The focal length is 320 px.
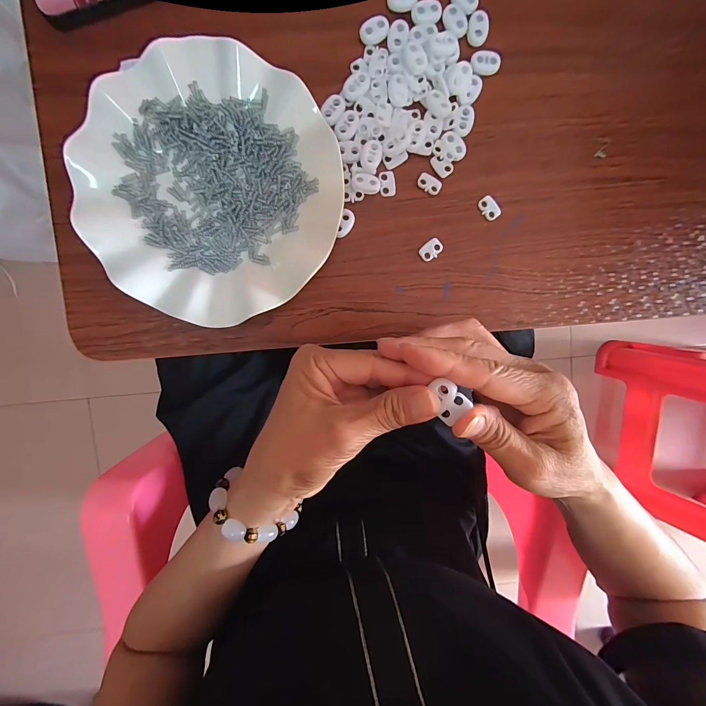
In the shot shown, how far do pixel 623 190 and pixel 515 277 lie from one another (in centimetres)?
11.3

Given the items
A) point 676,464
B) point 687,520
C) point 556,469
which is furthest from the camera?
point 676,464

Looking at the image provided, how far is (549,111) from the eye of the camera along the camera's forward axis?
0.852 ft

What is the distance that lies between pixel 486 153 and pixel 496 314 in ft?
0.420

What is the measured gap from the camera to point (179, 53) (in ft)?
0.733

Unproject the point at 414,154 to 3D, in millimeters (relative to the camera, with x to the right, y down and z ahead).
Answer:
(48, -155, 252)

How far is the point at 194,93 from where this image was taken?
0.759ft

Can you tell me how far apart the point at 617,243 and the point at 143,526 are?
1.634ft

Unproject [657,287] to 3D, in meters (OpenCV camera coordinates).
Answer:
(0.258, -0.056, 0.274)

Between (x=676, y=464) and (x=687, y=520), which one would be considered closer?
(x=687, y=520)

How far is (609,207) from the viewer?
26.7 centimetres

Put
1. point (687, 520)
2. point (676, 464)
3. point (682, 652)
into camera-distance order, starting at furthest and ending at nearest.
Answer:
point (676, 464) > point (687, 520) > point (682, 652)

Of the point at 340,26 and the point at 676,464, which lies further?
the point at 676,464

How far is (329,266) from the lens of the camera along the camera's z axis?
0.261 m

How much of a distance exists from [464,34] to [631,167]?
0.171 m

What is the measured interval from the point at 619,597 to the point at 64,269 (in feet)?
1.788

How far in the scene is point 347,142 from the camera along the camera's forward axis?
0.821ft

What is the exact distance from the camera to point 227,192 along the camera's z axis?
9.55 inches

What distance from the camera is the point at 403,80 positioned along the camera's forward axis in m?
0.242

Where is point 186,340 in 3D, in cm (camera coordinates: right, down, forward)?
(-13.5, -1.0, 26.1)

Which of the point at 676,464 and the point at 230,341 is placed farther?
the point at 676,464

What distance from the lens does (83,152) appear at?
0.225 meters

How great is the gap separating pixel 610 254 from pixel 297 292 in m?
0.262
